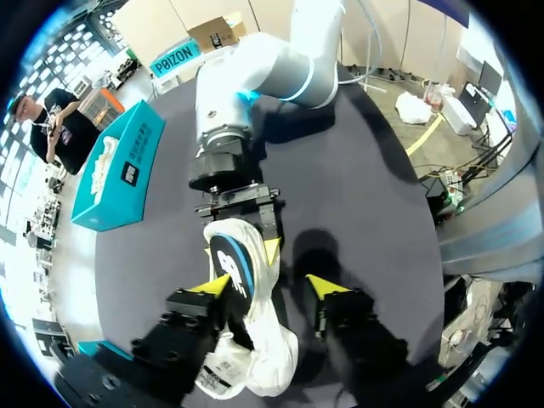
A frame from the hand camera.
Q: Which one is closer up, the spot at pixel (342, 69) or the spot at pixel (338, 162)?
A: spot at pixel (338, 162)
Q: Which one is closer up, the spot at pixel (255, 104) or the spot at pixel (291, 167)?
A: spot at pixel (291, 167)
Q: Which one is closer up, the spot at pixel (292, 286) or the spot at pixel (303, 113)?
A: spot at pixel (292, 286)
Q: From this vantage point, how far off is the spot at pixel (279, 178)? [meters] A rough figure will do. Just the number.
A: 0.33
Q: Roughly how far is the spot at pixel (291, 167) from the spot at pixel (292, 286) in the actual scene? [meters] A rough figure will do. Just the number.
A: 0.21
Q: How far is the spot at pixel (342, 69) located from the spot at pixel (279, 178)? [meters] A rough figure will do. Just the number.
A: 0.47
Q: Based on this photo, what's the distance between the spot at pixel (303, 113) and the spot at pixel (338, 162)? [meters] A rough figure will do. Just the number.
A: 0.16
